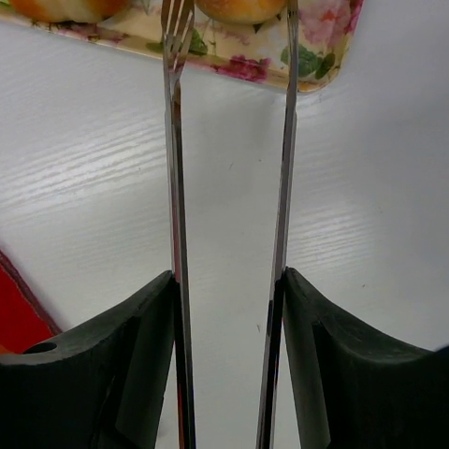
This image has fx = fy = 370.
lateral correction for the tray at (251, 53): Right.
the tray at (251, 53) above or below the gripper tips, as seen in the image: Above.
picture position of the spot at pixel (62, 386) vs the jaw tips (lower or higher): Lower.
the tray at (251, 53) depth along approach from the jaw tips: 144 millimetres.
